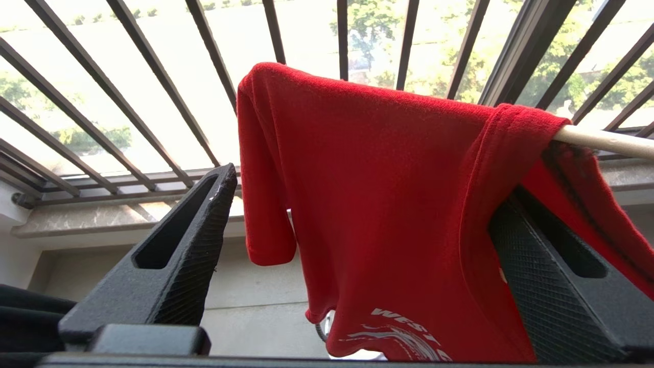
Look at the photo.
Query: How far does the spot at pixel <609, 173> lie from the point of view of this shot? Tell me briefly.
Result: The depth is 106.8 cm.
